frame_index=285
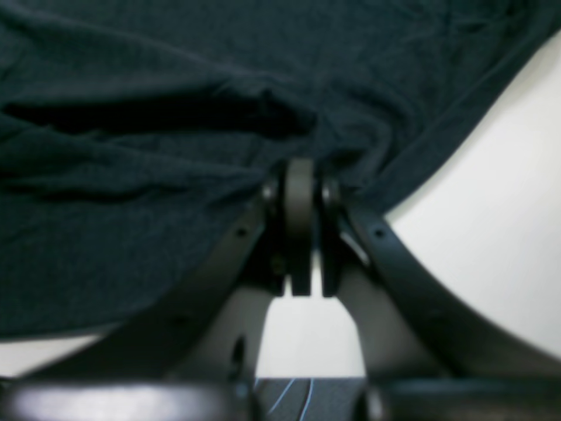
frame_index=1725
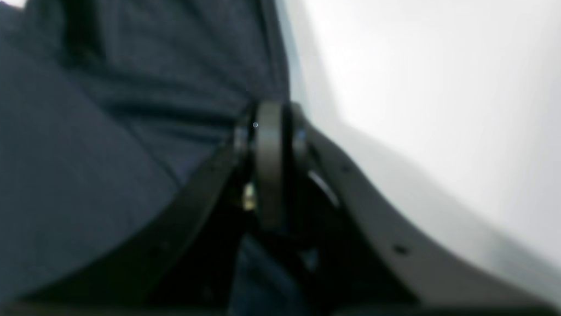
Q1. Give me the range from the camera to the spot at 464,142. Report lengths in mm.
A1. Roughly 96 mm.

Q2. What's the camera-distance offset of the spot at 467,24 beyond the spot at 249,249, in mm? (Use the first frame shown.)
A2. Something like 132 mm.

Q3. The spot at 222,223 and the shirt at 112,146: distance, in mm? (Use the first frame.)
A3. Approximately 67 mm.

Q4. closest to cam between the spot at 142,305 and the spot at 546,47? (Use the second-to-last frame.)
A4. The nearer one is the spot at 142,305.

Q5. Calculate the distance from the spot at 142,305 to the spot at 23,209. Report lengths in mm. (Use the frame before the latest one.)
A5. 73 mm or so.

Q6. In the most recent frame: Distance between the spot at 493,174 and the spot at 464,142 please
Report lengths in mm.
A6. I'd say 13 mm.

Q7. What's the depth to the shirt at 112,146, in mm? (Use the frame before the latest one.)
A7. Estimated at 168 mm.

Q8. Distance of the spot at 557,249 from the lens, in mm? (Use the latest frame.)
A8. It's roughly 90 mm from the lens.

